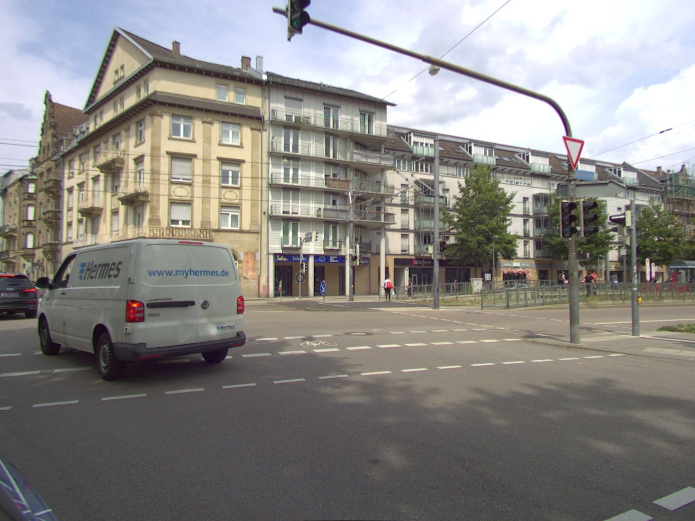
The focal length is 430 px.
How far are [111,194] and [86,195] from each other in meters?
6.55

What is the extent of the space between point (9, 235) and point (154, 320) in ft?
240

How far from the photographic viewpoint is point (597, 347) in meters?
9.48

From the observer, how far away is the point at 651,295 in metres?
25.6

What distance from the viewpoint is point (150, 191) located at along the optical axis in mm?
34609

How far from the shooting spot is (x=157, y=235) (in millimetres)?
34173

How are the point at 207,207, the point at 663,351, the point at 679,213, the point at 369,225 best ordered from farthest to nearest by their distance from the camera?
1. the point at 679,213
2. the point at 369,225
3. the point at 207,207
4. the point at 663,351

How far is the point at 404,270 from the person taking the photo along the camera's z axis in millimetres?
48461

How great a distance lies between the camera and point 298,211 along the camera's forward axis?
1552 inches

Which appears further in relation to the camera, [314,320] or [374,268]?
[374,268]

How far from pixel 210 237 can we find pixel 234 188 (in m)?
10.0

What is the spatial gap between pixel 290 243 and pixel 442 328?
2674 centimetres

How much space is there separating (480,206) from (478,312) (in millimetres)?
25523

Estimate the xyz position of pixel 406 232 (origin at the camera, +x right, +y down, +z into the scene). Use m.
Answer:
(6.64, -2.99, 48.59)

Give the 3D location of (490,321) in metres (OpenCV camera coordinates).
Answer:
(5.38, 2.25, 16.29)

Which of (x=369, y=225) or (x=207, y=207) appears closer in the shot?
(x=207, y=207)

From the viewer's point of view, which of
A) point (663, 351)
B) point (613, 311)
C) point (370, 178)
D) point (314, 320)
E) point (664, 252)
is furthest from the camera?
point (664, 252)

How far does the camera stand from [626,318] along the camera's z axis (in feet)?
58.4

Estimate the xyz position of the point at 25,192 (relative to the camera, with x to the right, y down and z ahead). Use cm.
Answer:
(-4293, -878, 5818)

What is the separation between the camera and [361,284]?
151 feet

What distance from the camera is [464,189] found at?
2057 inches

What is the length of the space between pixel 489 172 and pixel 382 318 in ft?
109

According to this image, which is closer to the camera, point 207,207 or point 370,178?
point 207,207
